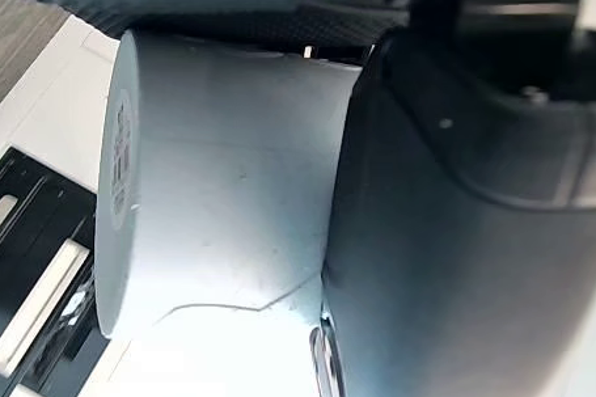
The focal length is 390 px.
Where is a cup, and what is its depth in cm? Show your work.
Pixel: (225, 207)
Edges: (201, 304), (239, 49)
Span in the image = sqrt((239 - 201)^2 + (304 - 49)^2) = 258 px
Real span: about 5.3 cm
Depth = focal length * real span / span in the image = 390 * 5.3 / 258 = 8.0 cm
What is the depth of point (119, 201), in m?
0.082
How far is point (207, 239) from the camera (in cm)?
7.3
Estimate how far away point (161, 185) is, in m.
0.072
